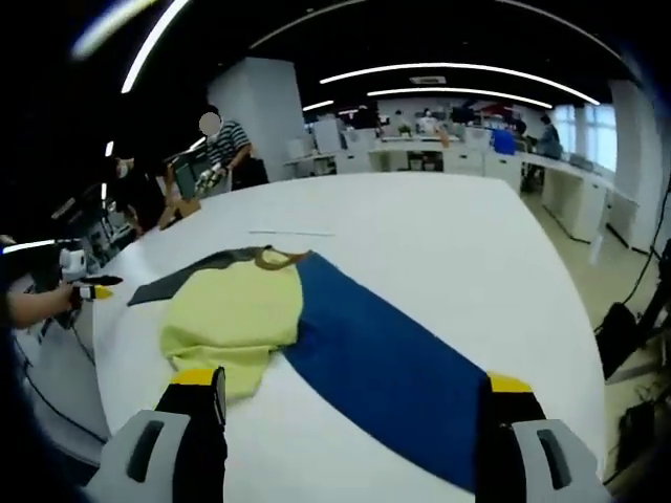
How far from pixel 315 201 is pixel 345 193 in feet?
0.324

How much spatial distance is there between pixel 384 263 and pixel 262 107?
3063 mm

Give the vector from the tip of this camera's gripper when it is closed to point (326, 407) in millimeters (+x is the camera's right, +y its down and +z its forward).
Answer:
(-29, 70, 47)

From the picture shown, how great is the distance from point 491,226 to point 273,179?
272.6 centimetres

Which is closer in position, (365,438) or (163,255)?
(365,438)

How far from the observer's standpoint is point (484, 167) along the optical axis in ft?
5.345

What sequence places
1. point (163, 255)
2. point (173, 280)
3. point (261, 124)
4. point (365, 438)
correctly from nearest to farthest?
point (365, 438)
point (173, 280)
point (163, 255)
point (261, 124)

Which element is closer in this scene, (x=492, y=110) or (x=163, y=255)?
(x=163, y=255)

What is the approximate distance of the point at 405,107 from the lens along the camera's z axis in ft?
13.335

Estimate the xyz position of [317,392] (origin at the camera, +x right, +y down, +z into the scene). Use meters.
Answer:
(-0.027, 0.117, 0.188)

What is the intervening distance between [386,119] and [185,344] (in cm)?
555.8

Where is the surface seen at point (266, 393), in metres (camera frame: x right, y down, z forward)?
(-0.080, 0.126, 0.191)

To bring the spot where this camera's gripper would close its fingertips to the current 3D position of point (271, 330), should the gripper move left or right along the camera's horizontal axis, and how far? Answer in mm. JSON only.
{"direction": "left", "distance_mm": 98}

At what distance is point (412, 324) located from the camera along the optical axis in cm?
23.1

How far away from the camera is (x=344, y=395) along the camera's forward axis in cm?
17.9

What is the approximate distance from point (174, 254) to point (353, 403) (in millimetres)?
721

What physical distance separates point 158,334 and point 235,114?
316.8 centimetres

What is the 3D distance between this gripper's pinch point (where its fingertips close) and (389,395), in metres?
0.076

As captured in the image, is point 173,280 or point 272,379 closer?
point 272,379

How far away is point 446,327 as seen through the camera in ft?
0.725

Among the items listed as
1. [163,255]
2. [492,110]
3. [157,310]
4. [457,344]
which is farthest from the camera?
[492,110]

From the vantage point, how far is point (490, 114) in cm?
323.8

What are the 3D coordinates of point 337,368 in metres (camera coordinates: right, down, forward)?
(-0.009, 0.097, 0.203)

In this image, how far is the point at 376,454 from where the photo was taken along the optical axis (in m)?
0.132

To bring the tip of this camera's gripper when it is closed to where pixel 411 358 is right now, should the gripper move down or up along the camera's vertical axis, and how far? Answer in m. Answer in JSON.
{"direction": "down", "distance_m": 0.031}

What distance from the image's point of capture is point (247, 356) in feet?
0.714

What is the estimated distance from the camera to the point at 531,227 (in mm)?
342
